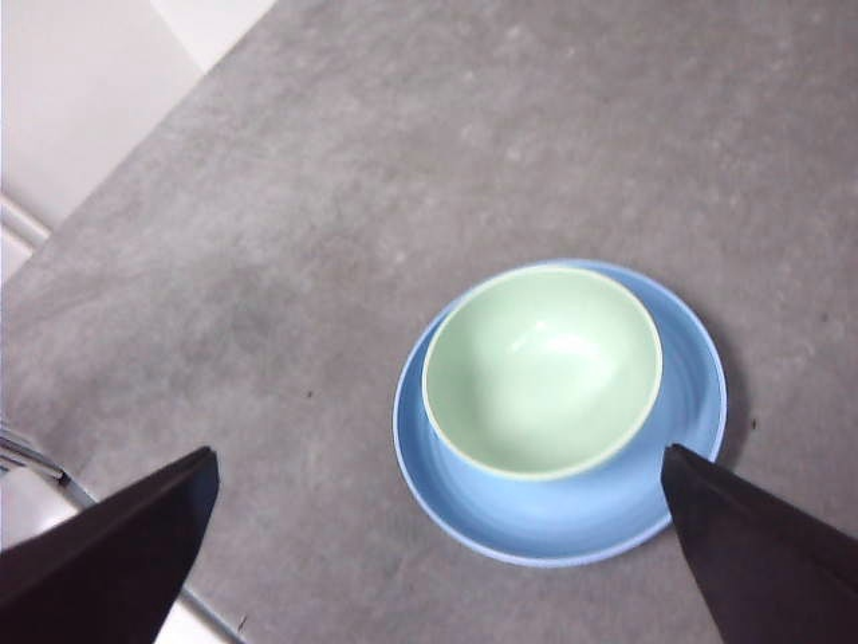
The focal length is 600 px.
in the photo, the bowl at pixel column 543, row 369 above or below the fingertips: above
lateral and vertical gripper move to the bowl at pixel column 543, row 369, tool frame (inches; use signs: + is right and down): [2.7, 4.1]
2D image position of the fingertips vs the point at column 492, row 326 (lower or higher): lower
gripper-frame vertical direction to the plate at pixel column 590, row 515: down
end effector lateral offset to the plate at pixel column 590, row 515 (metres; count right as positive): 0.084
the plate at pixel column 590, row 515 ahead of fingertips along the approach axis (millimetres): 174
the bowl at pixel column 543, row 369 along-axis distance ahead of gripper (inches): 10.1
